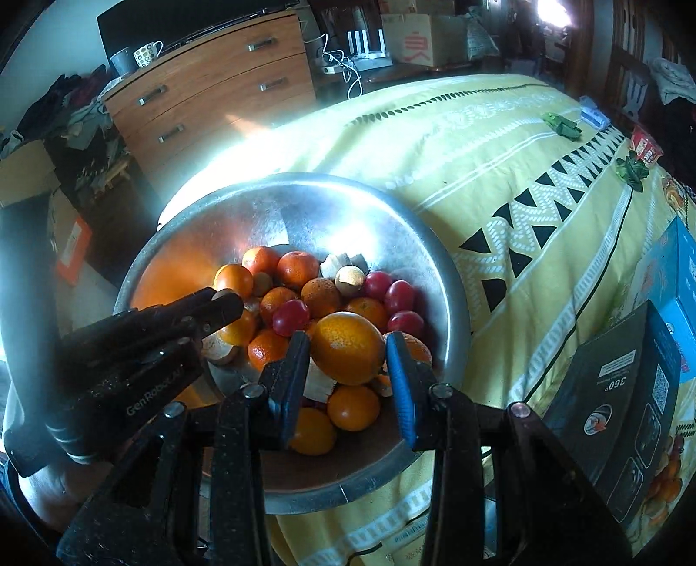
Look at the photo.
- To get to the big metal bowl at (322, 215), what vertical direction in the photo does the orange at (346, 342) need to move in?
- Up
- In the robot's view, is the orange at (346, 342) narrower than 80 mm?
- Yes
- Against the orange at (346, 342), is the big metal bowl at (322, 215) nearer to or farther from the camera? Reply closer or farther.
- Farther
